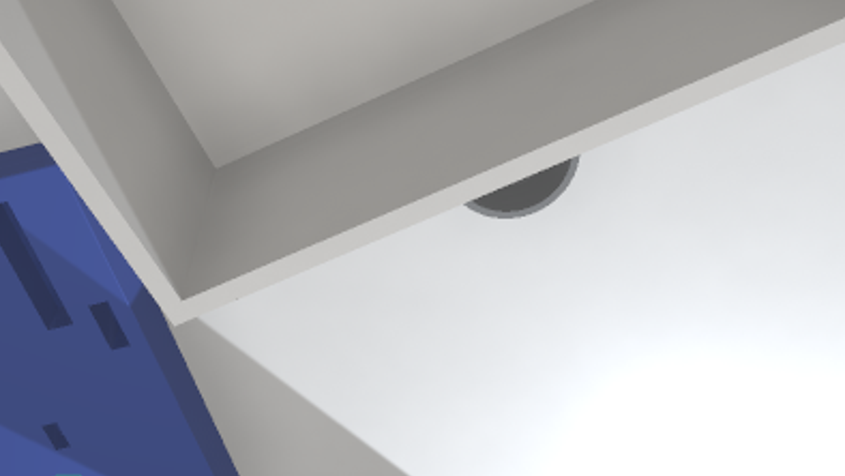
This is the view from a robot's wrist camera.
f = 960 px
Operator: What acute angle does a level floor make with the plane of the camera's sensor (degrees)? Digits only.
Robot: 28
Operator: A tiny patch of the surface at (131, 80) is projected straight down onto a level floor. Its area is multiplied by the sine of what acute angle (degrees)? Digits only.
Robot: 0
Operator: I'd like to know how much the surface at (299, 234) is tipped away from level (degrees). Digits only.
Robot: 90
